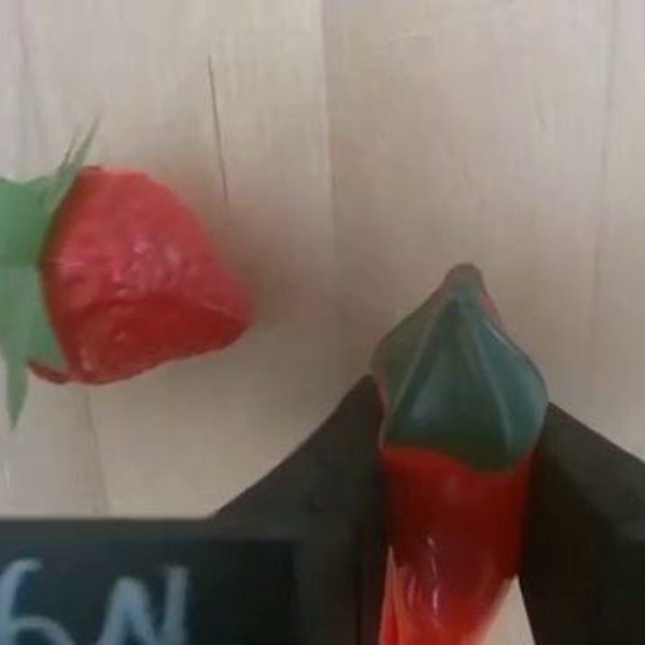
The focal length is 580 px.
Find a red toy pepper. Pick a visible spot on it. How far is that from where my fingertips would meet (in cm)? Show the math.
Where the fingertips would meet: pixel (442, 421), depth ≈ 10.9 cm
Red toy pepper: pixel (457, 377), depth ≈ 7.4 cm
Ahead = object depth - fingertip depth = 7.4 - 10.9 = -3.5 cm
Right of the fingertips ≈ -0.1 cm
Down from the fingertips ≈ -1.2 cm
Total distance = √(ahead² + right² + down²) = √((-3.5)² + (-0.1)² + (-1.2)²) = 3.7 cm
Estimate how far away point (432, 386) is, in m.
0.074
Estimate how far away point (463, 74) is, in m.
0.088
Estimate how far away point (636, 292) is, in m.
0.100
